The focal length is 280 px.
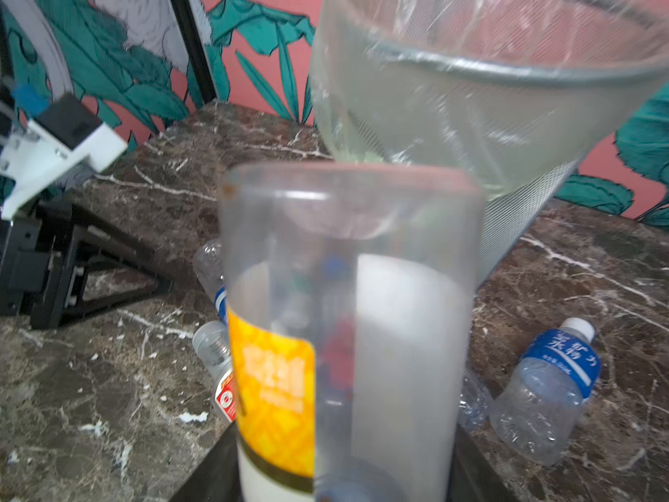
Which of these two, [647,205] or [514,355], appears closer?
[514,355]

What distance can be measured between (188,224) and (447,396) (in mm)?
507

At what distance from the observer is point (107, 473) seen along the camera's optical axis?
27.4cm

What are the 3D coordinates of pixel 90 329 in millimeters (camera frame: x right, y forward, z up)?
(-315, 367, -95)

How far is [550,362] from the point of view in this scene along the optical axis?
0.279 m

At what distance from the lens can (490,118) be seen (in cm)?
17.2

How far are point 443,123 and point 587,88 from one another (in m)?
0.076

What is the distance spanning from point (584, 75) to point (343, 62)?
14.2 centimetres

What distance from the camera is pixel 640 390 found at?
31.6 centimetres

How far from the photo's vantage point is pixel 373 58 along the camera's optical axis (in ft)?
0.588

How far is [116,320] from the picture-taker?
0.375 metres

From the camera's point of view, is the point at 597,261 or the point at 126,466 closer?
the point at 126,466

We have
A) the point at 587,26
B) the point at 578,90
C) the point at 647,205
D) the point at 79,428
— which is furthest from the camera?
the point at 647,205

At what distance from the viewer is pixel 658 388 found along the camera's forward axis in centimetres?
31.8

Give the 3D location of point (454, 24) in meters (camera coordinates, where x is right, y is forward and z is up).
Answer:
(0.143, 0.339, 0.251)

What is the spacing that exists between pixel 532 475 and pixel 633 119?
52.0 centimetres

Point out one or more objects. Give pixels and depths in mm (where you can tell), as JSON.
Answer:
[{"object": "bin", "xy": [486, 109], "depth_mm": 169}, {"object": "yellow-labelled bottle", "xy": [347, 325]}]

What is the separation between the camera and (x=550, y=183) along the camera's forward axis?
233 mm
